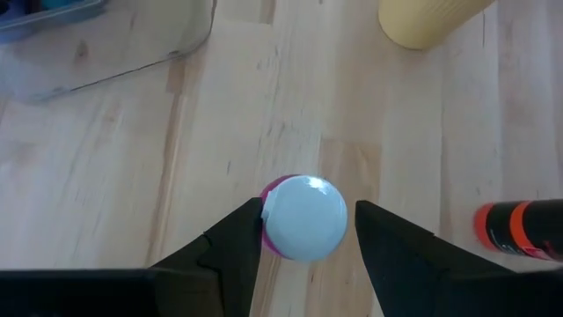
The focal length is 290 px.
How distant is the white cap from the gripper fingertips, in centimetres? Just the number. 1.7
